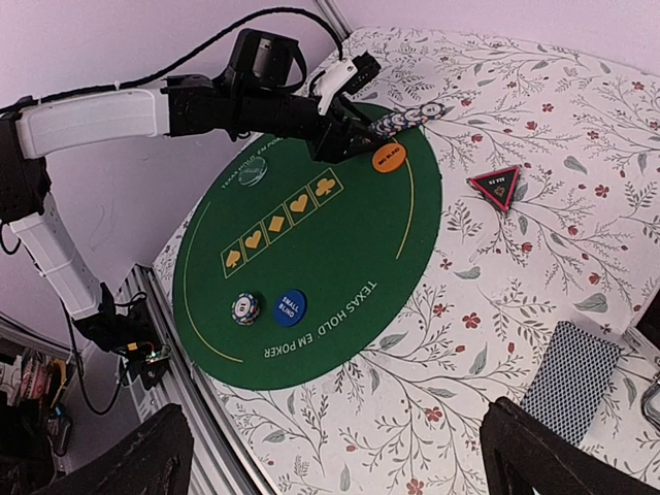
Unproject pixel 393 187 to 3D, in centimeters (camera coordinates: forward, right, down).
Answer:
(43.8, 7.8, -7.4)

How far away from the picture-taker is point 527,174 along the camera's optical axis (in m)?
0.349

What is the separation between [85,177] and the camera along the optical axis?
570 mm

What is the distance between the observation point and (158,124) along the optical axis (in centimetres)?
33.5

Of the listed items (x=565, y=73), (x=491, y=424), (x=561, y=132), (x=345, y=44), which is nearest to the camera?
(x=491, y=424)

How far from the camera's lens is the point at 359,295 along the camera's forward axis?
39.1 cm

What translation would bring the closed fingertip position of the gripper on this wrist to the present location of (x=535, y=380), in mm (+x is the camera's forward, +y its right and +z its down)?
(140, 161, 55)

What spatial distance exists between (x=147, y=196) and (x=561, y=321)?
0.740 m

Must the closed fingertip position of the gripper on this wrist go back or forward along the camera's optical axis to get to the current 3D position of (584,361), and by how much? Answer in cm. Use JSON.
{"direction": "forward", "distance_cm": 12.9}

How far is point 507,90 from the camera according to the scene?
413mm

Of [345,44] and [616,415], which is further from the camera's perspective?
[345,44]

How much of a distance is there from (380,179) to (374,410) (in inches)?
11.17

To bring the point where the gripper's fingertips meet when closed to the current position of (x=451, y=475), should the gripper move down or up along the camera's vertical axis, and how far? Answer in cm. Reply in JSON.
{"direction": "down", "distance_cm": 15.3}

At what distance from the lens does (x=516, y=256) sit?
319mm

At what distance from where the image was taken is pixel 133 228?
682 mm

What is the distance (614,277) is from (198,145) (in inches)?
29.23

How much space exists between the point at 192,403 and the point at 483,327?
39.8 cm

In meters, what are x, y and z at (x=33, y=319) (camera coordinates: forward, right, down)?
(0.590, -0.680, 0.168)

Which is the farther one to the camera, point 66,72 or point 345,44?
point 345,44

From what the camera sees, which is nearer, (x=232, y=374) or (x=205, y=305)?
(x=232, y=374)

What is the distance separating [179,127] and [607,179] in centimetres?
47.0

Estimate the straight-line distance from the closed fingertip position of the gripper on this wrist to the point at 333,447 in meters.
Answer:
0.276

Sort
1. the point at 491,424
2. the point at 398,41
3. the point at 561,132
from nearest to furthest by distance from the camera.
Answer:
the point at 491,424 → the point at 561,132 → the point at 398,41

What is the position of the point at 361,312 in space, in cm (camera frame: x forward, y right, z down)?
(37.9, 3.3, 7.4)

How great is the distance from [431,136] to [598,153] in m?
0.220

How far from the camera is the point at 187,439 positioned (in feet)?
0.308

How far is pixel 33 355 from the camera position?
2.298 feet
